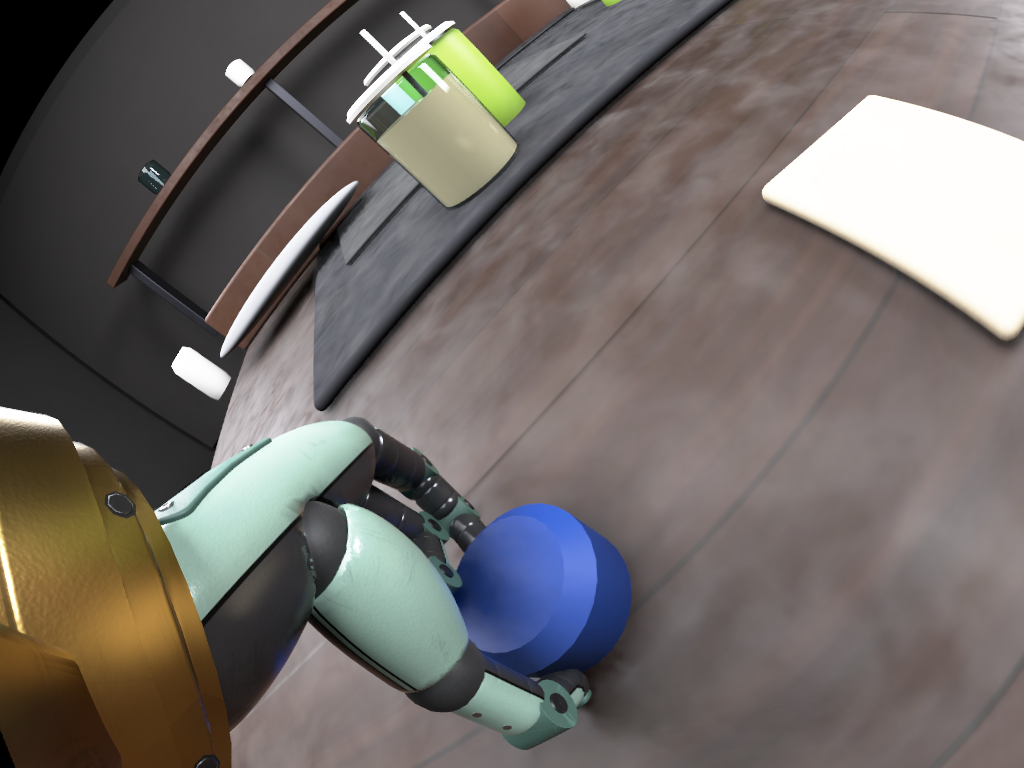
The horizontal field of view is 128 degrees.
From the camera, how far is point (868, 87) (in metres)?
0.150

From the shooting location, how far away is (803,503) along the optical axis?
100 mm

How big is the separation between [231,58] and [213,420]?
191.6 centimetres

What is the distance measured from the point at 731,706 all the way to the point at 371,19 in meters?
2.530

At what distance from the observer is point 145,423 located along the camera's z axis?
76.88 inches

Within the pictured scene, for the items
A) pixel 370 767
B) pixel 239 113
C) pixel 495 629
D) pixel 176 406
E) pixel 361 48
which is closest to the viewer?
pixel 495 629

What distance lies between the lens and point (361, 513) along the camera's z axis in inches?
3.02

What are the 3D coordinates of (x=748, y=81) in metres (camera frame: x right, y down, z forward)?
(0.154, -0.197, 0.224)

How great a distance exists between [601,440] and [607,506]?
0.026 m

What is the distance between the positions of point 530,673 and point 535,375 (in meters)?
0.130

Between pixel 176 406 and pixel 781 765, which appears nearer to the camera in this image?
pixel 781 765

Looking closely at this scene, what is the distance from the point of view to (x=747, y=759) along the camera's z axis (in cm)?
7.1

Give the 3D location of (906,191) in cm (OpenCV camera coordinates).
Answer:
(13.7, -6.7, 10.7)

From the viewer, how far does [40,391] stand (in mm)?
1367

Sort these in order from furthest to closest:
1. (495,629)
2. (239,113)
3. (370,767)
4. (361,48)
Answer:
(361,48), (239,113), (370,767), (495,629)

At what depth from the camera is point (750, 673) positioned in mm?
85

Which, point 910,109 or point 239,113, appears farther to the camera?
point 239,113

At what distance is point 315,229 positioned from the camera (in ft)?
2.446

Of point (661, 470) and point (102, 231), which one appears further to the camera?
point (102, 231)

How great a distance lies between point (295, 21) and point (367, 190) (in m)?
1.563

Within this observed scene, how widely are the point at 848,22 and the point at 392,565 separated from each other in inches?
15.70

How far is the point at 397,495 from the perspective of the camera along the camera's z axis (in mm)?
226

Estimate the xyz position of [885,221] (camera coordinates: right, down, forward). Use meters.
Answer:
(0.124, -0.054, 0.109)
